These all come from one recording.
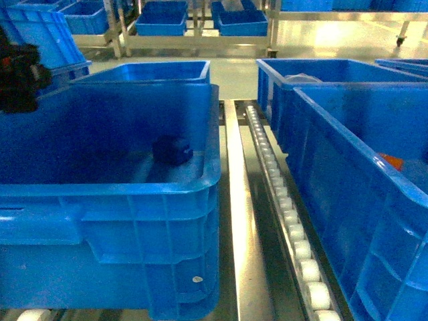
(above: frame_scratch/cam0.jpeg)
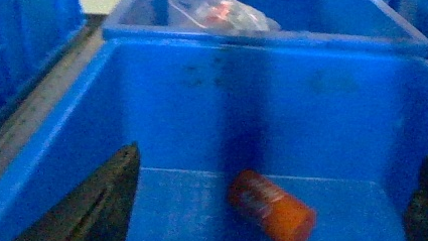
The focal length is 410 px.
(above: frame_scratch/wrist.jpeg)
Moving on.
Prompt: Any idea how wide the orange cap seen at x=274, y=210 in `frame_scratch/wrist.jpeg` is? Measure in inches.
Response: 1.6

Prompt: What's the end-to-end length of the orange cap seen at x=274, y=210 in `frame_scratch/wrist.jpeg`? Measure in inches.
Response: 3.6

